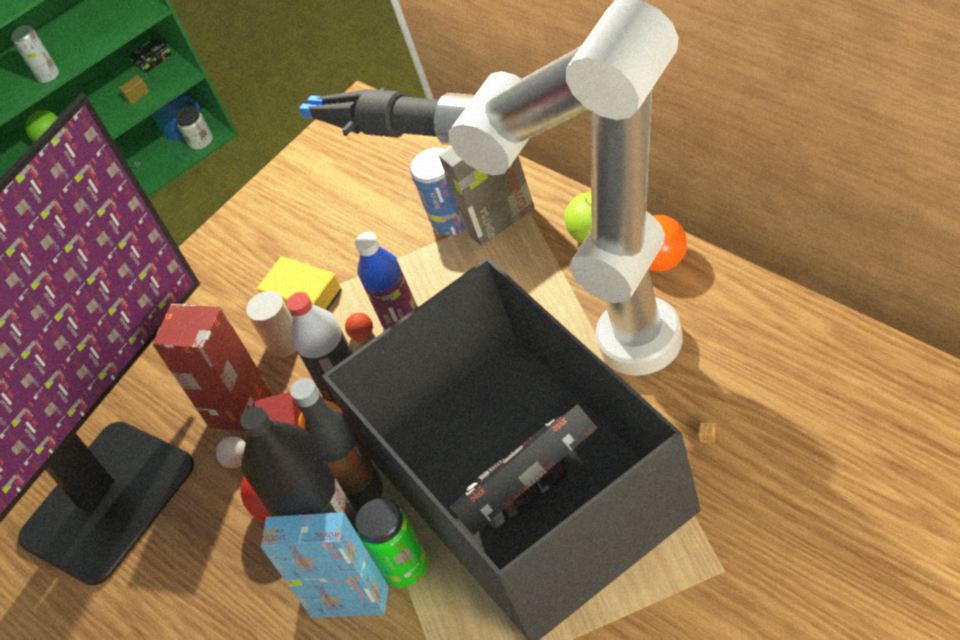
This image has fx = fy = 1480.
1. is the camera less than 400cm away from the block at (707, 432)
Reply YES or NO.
YES
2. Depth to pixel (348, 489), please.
187cm
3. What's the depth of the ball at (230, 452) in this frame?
197cm
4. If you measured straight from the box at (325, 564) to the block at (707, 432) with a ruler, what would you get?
50cm
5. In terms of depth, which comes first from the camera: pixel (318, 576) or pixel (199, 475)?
Pixel (318, 576)
